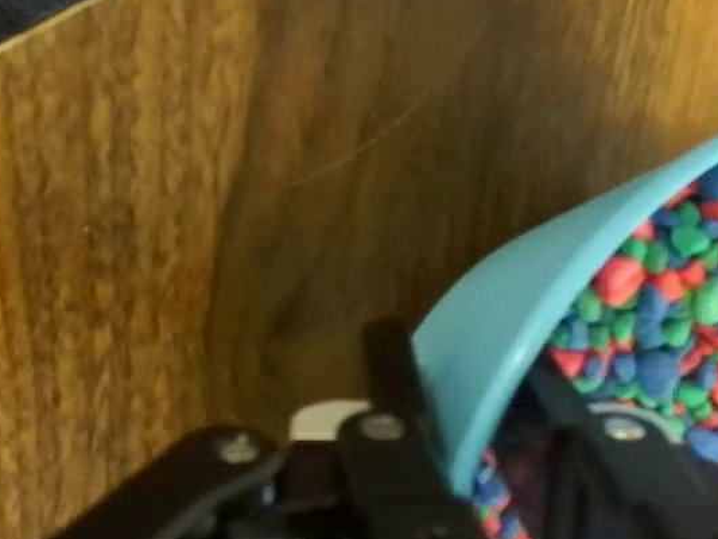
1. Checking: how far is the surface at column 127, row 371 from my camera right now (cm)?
Roughly 18.2 centimeters.
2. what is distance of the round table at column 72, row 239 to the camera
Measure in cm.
Its depth is about 17.2 centimeters.
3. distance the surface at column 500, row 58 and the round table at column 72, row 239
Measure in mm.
My estimate is 98 millimeters.
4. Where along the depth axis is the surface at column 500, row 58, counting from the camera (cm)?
21.3 centimeters, roughly.
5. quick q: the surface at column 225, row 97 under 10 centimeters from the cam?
No
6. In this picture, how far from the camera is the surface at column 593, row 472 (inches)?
Roughly 4.9 inches.
